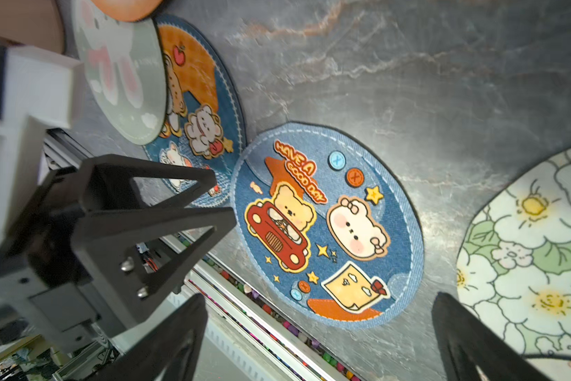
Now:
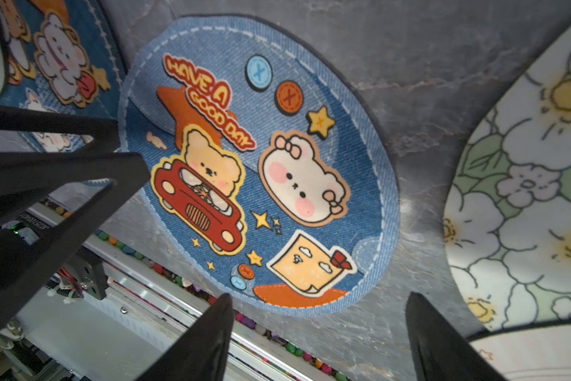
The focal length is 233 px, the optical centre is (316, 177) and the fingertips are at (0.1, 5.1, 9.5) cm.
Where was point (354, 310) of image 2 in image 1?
[386, 329]
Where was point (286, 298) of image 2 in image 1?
[332, 312]
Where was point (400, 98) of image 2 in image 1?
[428, 189]
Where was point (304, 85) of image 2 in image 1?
[366, 172]
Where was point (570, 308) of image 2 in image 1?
[548, 346]
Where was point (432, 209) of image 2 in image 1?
[448, 261]
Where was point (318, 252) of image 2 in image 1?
[362, 279]
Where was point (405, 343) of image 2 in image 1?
[425, 361]
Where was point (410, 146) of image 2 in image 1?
[434, 218]
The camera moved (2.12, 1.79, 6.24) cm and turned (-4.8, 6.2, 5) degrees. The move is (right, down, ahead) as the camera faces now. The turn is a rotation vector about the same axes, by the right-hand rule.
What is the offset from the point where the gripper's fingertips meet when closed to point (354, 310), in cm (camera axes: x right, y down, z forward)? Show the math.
Same point in image 1: (386, 329)
Lens distortion: small, but non-square pixels can throw off triangulation
Depth: about 14.9 cm
Right of the camera: about 2.4 cm
Down from the camera: about 7.9 cm
From the fingertips = (right, down, depth) - fingertips = (2.4, 7.9, 14.9) - (0.1, 5.1, 9.5) = (2.3, 2.8, 5.4) cm
Between the fingers? no
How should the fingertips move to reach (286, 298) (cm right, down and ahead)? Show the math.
Same point in image 1: (332, 312)
Lens distortion: small
Corrected for the turn = (332, 312) rotated by (4.8, -6.2, -5) degrees = (317, 286)
Parallax in x = 317 - 286 = 31 px
Pixels from centre = 317 - 316 = 1 px
Depth = (focal length * move right - pixels from centre * move ahead) / parallax = (233 * 2.12 - 1 * 6.24) / 31 = (493.96 - 6.24) / 31 = 487.72 / 31 = 15.7 cm
Right of the camera: about -2.0 cm
Down from the camera: about 7.6 cm
From the fingertips = (right, down, depth) - fingertips = (-2.0, 7.6, 15.7) - (0.1, 5.1, 9.5) = (-2.1, 2.5, 6.2) cm
Between the fingers? no
